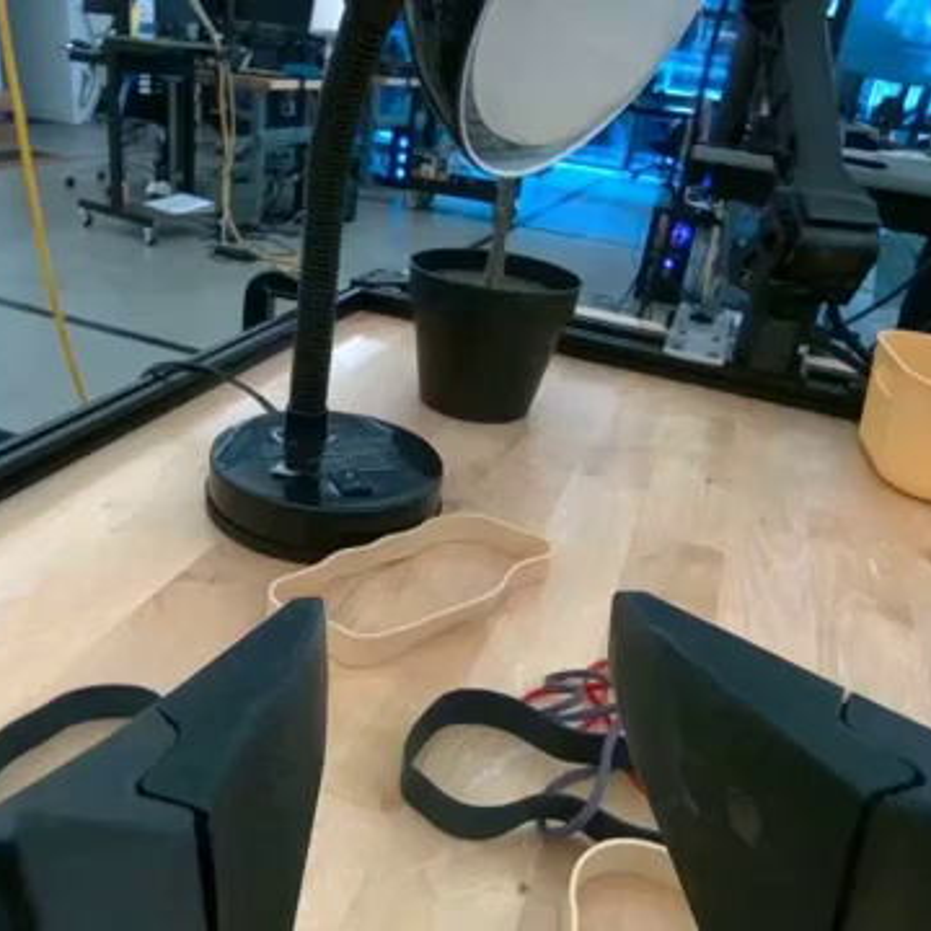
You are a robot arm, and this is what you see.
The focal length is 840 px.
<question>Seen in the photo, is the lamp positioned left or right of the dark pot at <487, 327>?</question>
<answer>left</answer>
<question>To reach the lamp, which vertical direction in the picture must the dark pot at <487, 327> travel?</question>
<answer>down</answer>
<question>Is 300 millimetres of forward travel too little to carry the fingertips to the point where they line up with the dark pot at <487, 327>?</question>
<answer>yes</answer>
